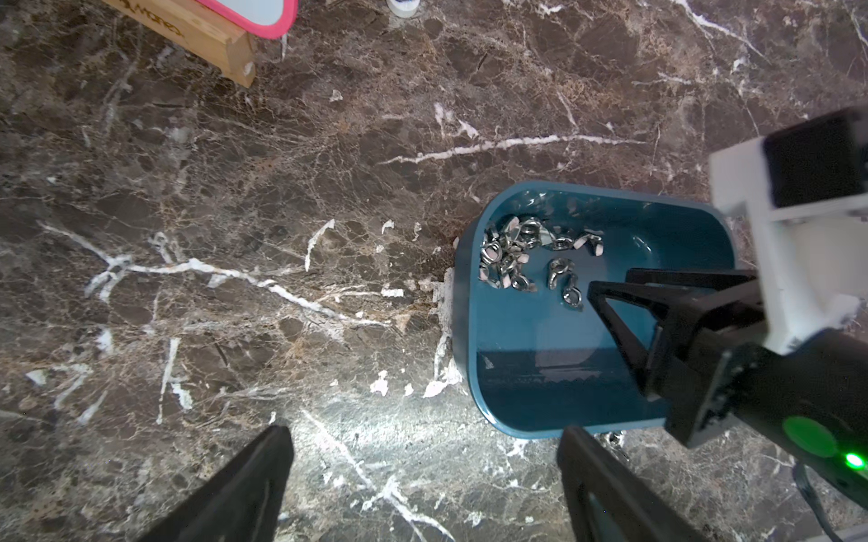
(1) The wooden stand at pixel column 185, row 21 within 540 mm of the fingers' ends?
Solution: yes
